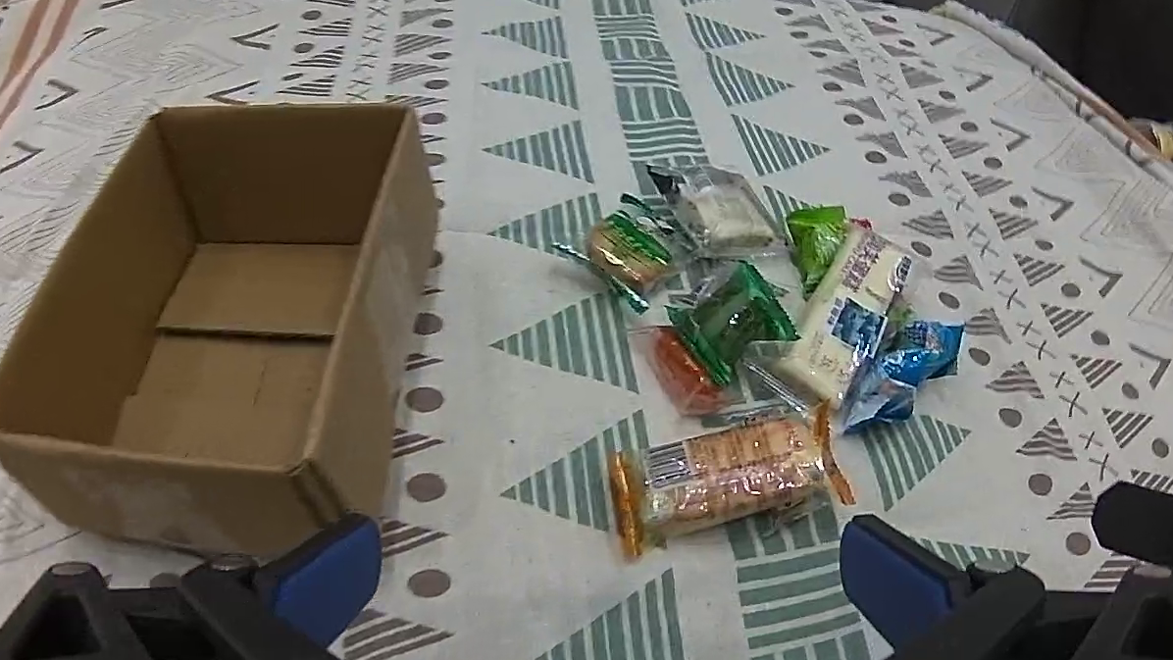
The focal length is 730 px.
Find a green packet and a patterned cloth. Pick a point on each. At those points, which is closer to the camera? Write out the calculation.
Green packet: at (738, 309), depth ≈ 34.9 cm
Patterned cloth: at (1108, 362), depth ≈ 41.8 cm
Compare the depths: 34.9 < 41.8
Closer to the camera: green packet
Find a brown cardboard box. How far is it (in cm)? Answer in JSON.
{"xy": [192, 384], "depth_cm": 32.8}
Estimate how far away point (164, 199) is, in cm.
33.9
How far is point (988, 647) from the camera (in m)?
0.07
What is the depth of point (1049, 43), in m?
0.70
